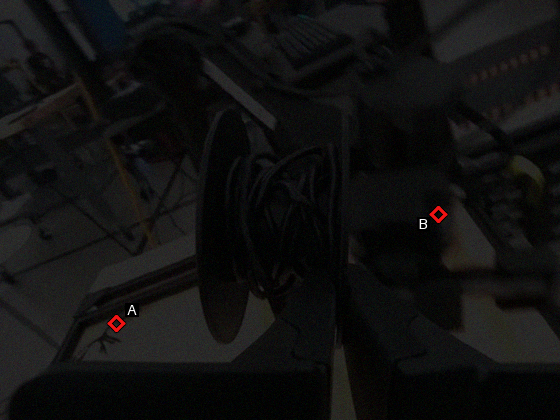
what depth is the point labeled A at The point labeled A sits about 73.7 cm away.
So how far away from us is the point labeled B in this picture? Depth: 22.0 cm.
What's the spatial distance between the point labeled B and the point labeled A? ~68.0 cm
